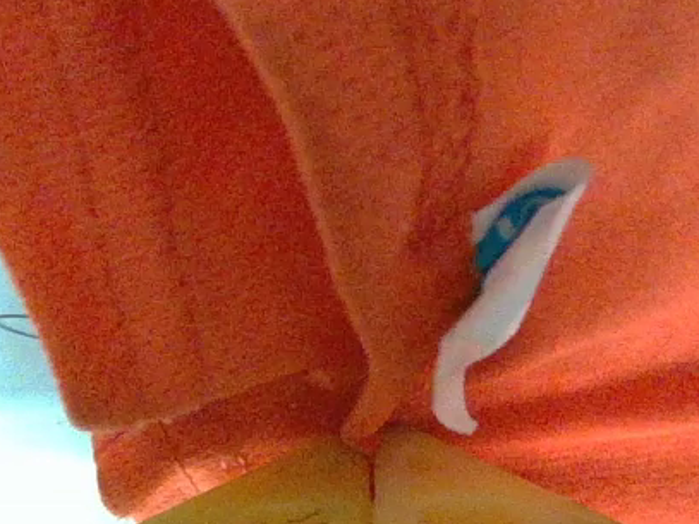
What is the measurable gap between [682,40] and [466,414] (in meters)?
0.053

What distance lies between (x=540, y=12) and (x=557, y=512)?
0.052 m

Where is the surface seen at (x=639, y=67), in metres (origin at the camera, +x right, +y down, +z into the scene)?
(0.033, -0.022, 0.074)

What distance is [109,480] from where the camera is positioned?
3.75 inches

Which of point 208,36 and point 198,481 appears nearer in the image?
point 208,36

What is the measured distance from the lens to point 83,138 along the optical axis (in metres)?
0.073

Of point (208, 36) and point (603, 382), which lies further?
point (603, 382)

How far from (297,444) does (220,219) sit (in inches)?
1.29

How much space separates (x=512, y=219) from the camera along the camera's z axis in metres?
0.080

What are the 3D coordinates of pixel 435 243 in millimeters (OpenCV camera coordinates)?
(10, -2, 80)

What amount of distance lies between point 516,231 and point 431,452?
2.9cm

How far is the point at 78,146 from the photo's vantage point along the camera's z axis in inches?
2.87

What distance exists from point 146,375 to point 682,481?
8.1 centimetres

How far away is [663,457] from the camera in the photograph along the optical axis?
10.1 cm

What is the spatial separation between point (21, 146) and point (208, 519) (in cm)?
4.4

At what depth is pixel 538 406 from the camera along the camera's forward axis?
95mm

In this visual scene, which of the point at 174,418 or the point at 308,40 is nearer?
the point at 308,40

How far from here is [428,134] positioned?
7.4 cm

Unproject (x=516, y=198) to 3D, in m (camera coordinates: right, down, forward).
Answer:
(0.020, -0.008, 0.080)

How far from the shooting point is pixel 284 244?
3.22 inches

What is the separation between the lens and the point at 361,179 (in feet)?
0.245
